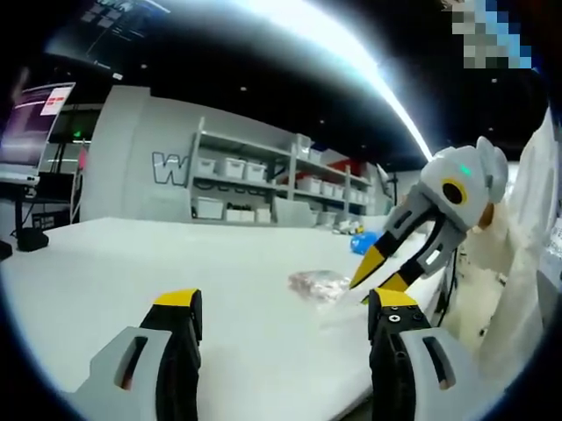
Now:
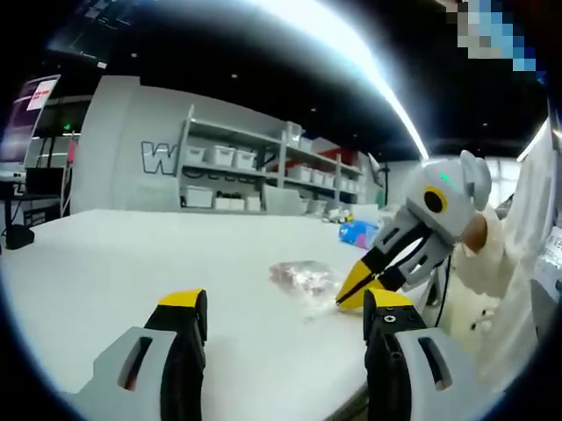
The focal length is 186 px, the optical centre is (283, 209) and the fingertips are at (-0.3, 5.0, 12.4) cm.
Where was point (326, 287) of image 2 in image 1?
[340, 295]
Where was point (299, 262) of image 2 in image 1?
[315, 272]
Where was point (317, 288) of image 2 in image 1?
[332, 295]
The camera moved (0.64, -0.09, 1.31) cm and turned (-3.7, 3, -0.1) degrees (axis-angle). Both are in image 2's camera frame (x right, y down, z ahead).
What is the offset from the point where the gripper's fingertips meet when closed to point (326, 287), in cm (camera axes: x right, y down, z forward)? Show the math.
Match in image 1: (340, 295)
Lens distortion: too large to triangulate
Estimated depth ≈ 20.5 cm
Right of the camera ≈ 5.2 cm
Down from the camera ≈ 9.3 cm
From the fingertips = (right, down, depth) − fingertips = (5.2, 9.3, 20.5) − (-0.3, 5.0, 12.4) = (5.5, 4.3, 8.1) cm
Would the fingertips close on that exact spot? no
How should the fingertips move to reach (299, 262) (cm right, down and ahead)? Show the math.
Match in image 1: (315, 272)
Lens distortion: small
With the camera's turn undone = (315, 272) rotated by (3.7, -3, 0.1) degrees = (304, 259)
Disparity in x = 304 − 299 = 5 px, too small to triangulate
Estimated depth ≈ 25.8 cm
Right of the camera ≈ 2.4 cm
Down from the camera ≈ 7.5 cm
From the fingertips = (right, down, depth) − fingertips = (2.4, 7.5, 25.8) − (-0.3, 5.0, 12.4) = (2.7, 2.5, 13.4) cm
Would the fingertips close on that exact spot? no
